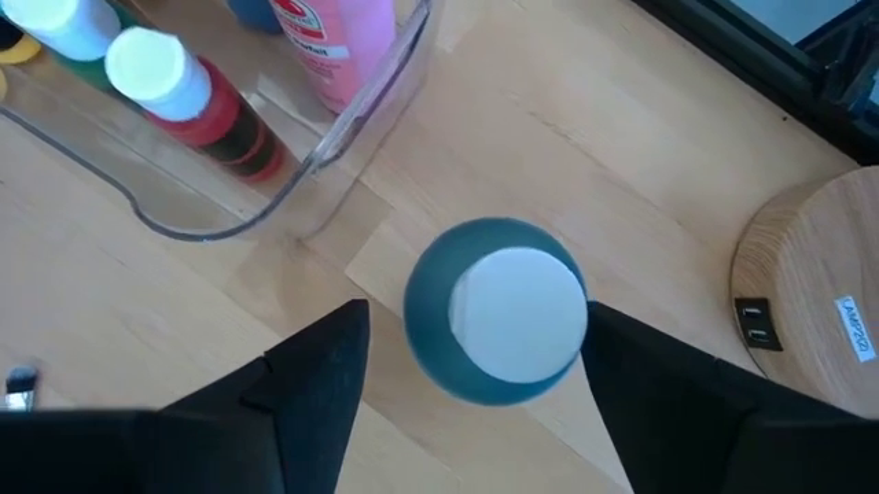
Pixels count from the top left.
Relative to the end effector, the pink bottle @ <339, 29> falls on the left.
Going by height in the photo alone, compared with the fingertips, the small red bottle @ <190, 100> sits higher.
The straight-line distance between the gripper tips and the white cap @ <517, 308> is 2.0 cm.
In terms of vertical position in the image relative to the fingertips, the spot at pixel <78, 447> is further down.
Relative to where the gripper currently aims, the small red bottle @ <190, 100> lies 10.2 cm left and 4.8 cm up.
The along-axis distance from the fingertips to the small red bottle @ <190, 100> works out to 7.7 cm.
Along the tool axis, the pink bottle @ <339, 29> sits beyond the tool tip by 9.1 cm.
